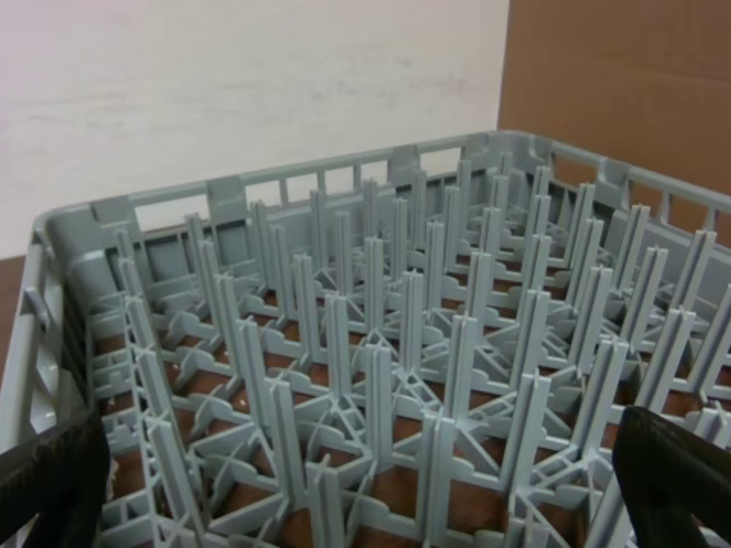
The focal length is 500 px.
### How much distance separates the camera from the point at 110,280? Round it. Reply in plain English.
Close to 42cm.

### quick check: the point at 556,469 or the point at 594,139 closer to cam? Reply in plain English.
I'd say the point at 556,469.

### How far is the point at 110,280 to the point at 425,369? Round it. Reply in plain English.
About 28cm.

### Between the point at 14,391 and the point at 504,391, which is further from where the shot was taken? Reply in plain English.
The point at 504,391 is deeper.

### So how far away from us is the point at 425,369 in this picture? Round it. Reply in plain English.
I'd estimate 34cm.

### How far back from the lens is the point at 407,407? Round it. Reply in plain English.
Close to 31cm.

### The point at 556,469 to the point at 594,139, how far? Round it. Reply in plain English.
About 40cm.

